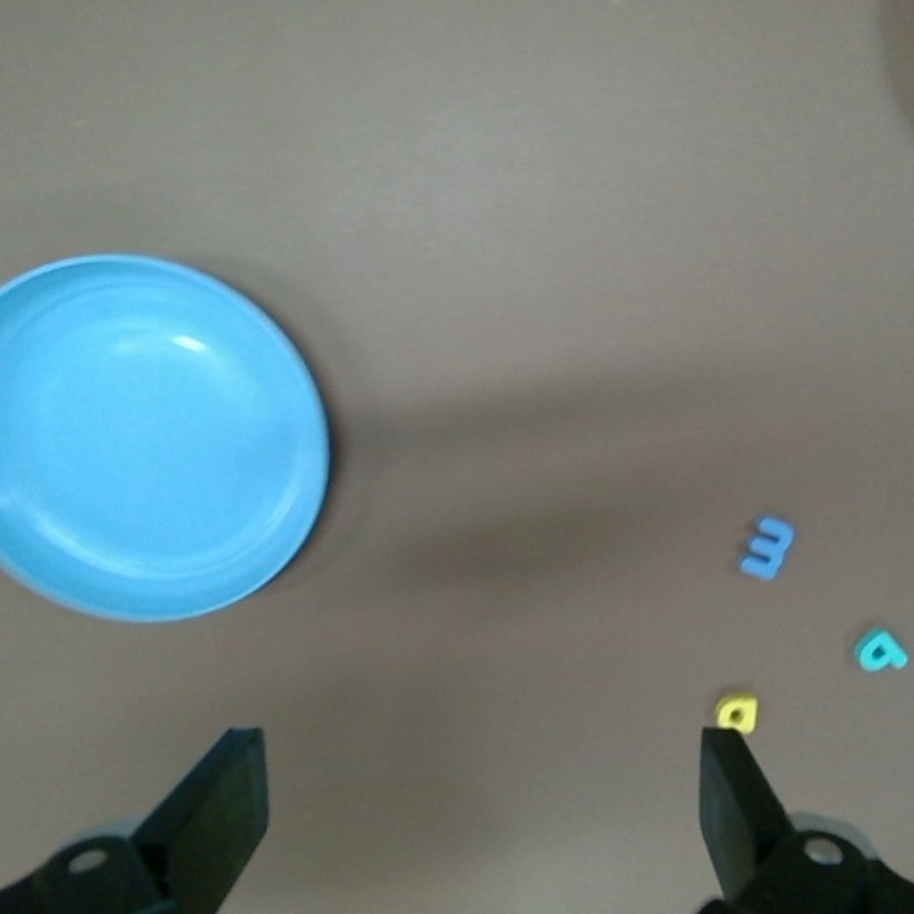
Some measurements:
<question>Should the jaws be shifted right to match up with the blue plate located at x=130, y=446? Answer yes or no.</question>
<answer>no</answer>
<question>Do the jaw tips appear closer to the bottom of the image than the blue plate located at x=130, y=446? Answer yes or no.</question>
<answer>yes</answer>
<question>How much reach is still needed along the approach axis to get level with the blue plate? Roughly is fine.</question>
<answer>25 centimeters</answer>
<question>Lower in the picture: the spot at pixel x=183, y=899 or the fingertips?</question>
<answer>the spot at pixel x=183, y=899</answer>
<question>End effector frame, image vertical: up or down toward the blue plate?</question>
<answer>up</answer>
